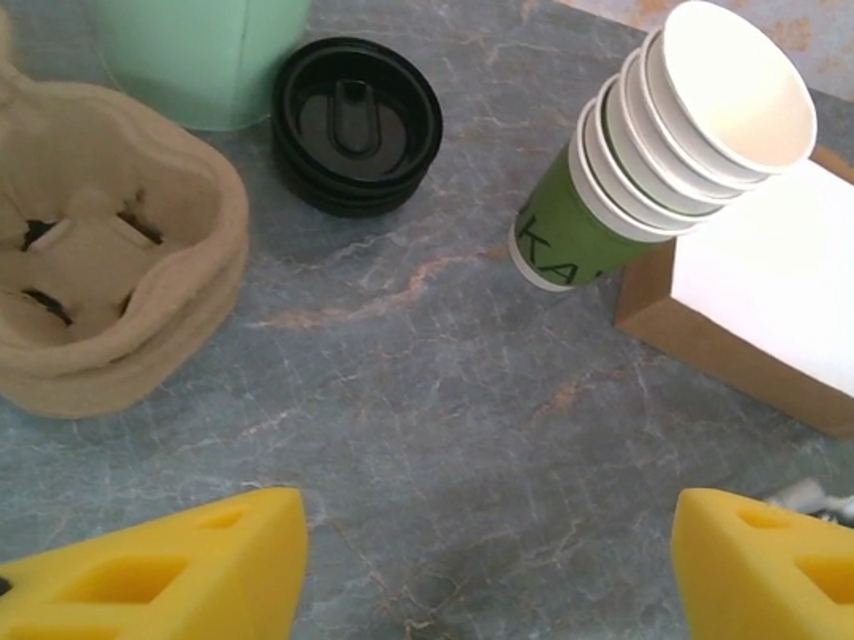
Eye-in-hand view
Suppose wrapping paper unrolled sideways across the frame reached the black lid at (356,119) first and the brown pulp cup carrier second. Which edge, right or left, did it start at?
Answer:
right
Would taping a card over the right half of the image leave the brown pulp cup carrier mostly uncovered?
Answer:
yes
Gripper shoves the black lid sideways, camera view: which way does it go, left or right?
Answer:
left
